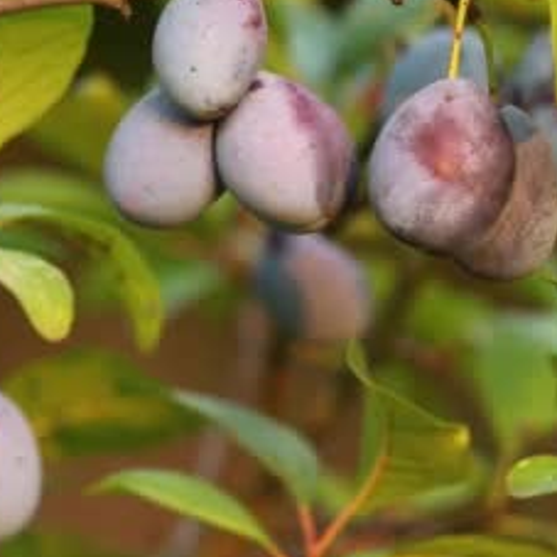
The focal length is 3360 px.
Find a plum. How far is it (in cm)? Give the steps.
Location: (521, 209)
Edges: (504, 278), (538, 131)
Apparent size = sqrt((538 - 504)^2 + (278 - 131)^2) = 151 px
True size ≈ 3.2 cm
Distance from the camera = focal length * true size / apparent size = 3360 * 3.2 / 151 = 71.2 cm
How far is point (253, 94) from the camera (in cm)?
72.0
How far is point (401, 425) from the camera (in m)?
0.82
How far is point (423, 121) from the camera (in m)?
0.70
